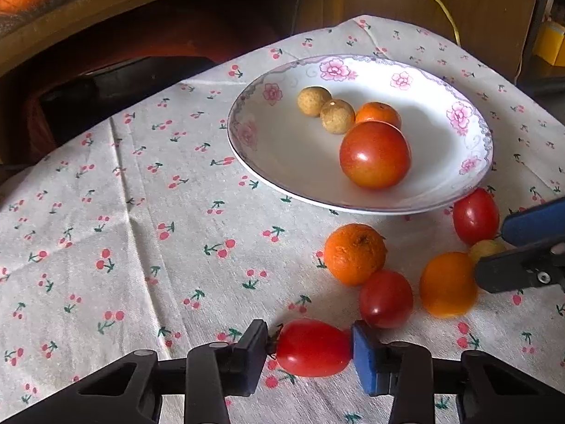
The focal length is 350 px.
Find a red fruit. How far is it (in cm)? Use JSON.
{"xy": [375, 156], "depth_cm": 18.9}
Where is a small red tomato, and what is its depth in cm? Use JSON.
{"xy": [311, 347], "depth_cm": 13.7}
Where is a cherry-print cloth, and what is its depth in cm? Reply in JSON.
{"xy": [139, 237], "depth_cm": 20.5}
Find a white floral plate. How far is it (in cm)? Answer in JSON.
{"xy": [282, 145], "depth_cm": 23.8}
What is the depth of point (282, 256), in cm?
19.8
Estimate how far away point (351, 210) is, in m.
0.172
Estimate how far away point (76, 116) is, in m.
0.300
